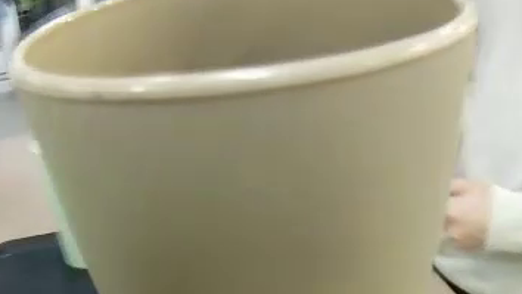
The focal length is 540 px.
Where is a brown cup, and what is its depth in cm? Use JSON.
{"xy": [246, 135], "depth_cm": 6.4}
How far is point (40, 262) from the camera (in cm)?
62.9
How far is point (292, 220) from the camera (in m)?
0.071
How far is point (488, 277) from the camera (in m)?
0.652
